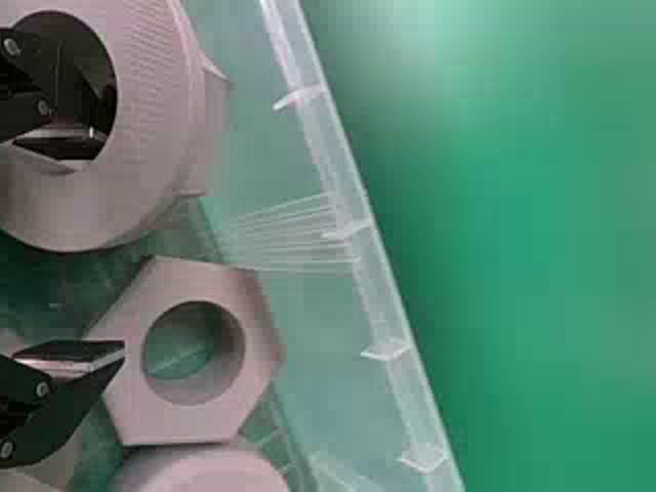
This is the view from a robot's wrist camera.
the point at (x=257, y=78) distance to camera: 0.158 m
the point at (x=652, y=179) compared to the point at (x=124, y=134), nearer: the point at (x=124, y=134)
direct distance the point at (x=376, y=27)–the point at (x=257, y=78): 0.226 m
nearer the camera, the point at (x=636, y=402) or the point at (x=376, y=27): the point at (x=376, y=27)
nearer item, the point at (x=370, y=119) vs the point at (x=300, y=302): the point at (x=300, y=302)
